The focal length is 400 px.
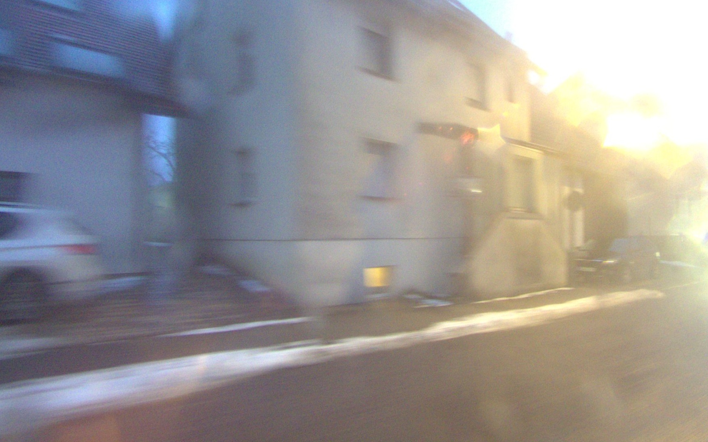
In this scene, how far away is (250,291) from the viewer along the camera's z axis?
7988 millimetres

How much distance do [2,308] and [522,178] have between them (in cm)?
1093

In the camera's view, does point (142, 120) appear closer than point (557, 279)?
Yes

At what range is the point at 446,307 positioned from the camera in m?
8.16

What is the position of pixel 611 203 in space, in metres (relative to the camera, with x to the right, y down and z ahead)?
(11.37, -0.74, 17.43)

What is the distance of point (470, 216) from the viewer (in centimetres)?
858

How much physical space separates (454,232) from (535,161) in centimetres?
285

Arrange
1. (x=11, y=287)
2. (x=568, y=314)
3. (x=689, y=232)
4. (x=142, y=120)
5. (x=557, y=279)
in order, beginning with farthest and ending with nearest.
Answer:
(x=689, y=232) > (x=557, y=279) > (x=142, y=120) > (x=568, y=314) > (x=11, y=287)

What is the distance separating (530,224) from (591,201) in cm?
764

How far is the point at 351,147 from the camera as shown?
846 cm

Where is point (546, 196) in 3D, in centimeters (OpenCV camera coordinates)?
(528, -64, 1084)

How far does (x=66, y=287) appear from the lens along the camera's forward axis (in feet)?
19.6

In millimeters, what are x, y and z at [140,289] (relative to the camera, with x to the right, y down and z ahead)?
(-4624, 1429, 8607)

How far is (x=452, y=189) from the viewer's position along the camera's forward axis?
8681 mm

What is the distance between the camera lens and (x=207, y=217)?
11463 millimetres

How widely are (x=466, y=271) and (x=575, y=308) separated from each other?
2.33 meters

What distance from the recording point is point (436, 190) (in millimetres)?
8741

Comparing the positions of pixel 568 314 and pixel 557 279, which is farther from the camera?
pixel 557 279

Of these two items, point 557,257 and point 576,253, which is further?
point 576,253

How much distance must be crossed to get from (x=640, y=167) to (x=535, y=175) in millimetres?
15253

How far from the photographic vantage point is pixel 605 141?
22.7 m

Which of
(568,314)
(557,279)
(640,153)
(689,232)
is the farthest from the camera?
(640,153)

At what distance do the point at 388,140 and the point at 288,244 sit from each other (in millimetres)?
3345
